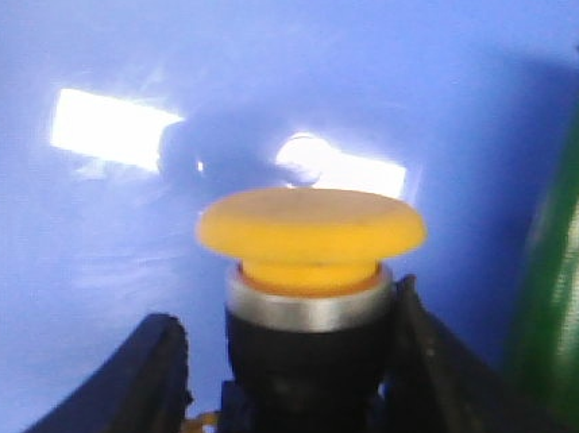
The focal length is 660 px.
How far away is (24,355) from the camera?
8.32 inches

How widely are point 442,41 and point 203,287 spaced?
10.7cm

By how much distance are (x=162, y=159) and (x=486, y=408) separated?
0.147m

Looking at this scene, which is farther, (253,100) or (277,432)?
(253,100)

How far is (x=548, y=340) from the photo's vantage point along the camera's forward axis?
157 millimetres

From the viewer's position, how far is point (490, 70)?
20.6cm

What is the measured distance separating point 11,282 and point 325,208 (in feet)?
0.441

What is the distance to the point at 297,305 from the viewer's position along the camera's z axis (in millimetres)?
103

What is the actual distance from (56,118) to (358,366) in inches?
5.42

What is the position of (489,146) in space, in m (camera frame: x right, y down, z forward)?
(0.062, -0.022, 0.208)

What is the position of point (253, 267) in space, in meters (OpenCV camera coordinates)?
(-0.006, 0.008, 0.109)

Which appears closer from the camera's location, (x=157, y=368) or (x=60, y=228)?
(x=157, y=368)

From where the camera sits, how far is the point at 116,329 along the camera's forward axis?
0.697 ft

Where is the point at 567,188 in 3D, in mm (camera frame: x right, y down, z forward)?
(66, -7, 160)

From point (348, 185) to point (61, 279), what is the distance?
95 mm

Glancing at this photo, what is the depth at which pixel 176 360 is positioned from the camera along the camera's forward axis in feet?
0.324

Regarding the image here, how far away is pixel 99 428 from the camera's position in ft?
0.251

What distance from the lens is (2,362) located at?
211 mm

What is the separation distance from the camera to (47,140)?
0.669 ft
